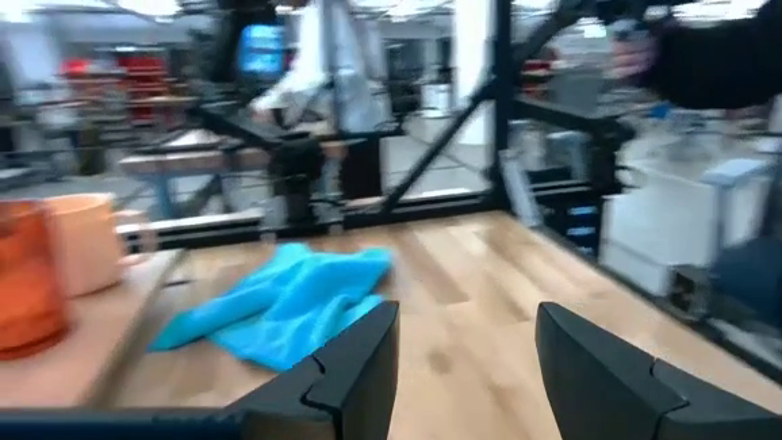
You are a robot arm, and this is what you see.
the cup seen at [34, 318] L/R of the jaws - Left
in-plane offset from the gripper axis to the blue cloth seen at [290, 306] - 167 mm to the left, 163 mm down
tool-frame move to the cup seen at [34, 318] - 338 mm to the left, 120 mm down, 215 mm forward
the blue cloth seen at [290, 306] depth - 467 mm
